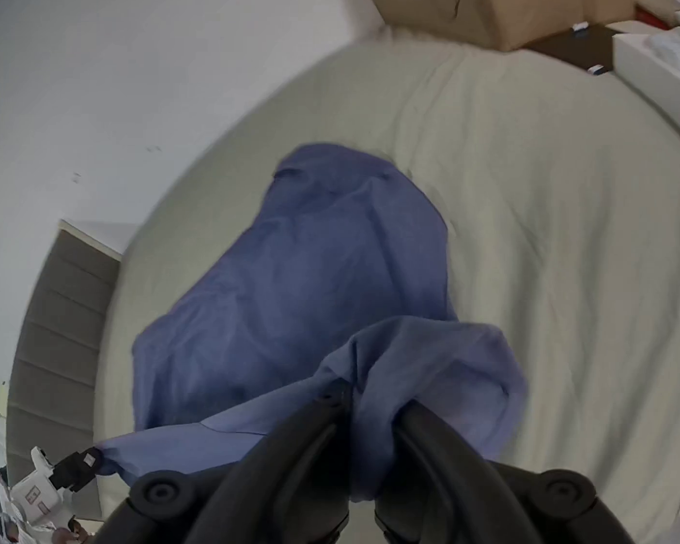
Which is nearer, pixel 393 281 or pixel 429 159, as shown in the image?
pixel 393 281

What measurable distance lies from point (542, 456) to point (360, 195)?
30.8cm

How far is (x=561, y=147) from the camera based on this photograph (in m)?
0.21

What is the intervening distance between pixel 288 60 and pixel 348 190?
75.3 cm

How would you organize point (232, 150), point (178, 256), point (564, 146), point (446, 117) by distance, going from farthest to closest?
point (232, 150), point (178, 256), point (446, 117), point (564, 146)

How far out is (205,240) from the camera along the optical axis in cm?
50.4

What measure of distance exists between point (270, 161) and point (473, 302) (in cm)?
45.5

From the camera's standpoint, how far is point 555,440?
0.13 meters

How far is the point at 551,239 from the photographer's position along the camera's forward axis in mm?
186

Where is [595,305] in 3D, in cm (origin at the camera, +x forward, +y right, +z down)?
(14.7, 19.4, 2.6)

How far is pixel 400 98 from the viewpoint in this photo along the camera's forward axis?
1.254ft

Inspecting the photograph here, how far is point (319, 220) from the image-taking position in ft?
1.07

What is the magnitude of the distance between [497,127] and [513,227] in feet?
0.48

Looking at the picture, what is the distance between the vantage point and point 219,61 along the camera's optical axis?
2.193 feet

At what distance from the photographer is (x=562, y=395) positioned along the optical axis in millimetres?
139

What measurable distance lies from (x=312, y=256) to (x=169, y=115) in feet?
2.92

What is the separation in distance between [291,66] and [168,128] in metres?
0.48

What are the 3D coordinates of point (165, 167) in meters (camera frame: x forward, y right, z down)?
(0.888, -0.686, -0.401)

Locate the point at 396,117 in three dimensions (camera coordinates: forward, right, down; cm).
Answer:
(36.2, 8.1, -23.0)

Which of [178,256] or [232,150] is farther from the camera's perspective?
[232,150]

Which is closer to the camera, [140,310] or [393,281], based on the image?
[393,281]

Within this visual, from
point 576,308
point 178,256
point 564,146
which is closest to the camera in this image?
point 576,308

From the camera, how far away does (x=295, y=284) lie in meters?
0.31
